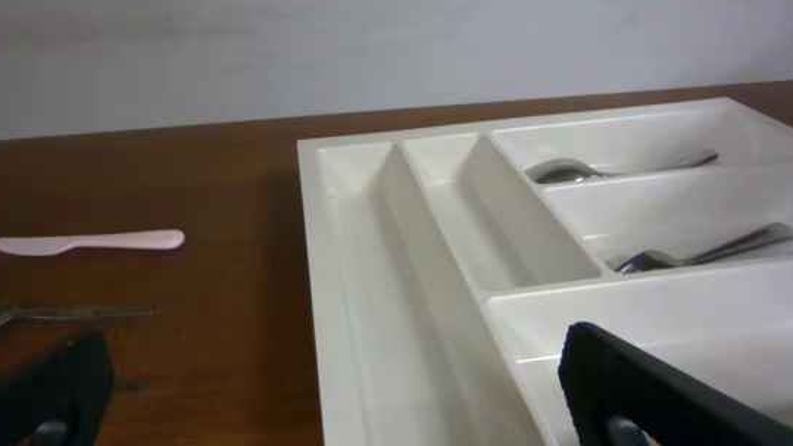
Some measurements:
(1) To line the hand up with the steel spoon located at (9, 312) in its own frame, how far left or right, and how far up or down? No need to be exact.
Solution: The in-plane displacement from the gripper axis to the steel spoon located at (9, 312) amounts to 238 mm to the left and 163 mm down.
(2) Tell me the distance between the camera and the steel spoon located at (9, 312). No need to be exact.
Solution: Around 341 mm.
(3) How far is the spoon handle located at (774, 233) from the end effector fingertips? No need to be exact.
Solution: approx 435 mm
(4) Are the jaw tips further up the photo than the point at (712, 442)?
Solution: Yes.
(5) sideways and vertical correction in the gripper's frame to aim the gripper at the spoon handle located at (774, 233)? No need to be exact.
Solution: Move 338 mm to the right and 125 mm down.
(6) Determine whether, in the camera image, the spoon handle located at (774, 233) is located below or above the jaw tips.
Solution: The spoon handle located at (774, 233) appears above the jaw tips in the camera image.
